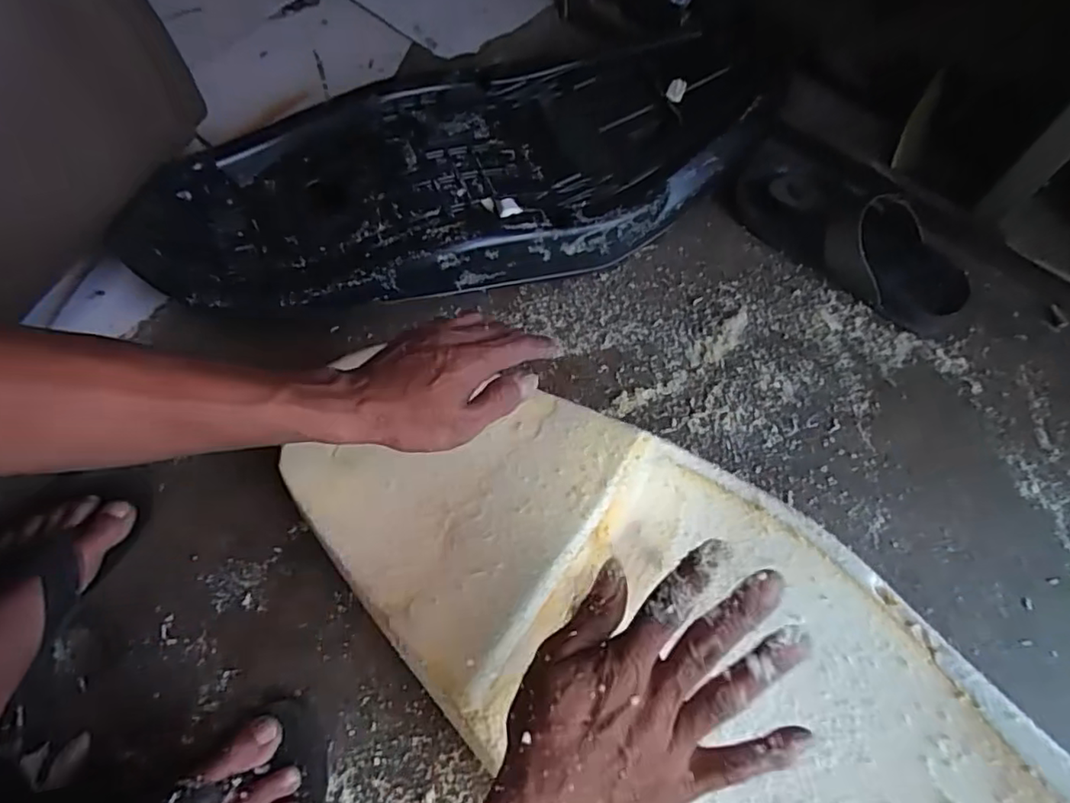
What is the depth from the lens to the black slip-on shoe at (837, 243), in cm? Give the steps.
Opposite edges: (745, 161), (967, 300)
True size parallel to the image plane ~ 28.7 cm
Apparent size = sqrt((967 - 745)**2 + (300 - 161)**2) = 262 px
Focal length ~ 590 px
Distance from the camera = focal length * true size / apparent size = 590 * 28.7 / 262 = 64.6 cm
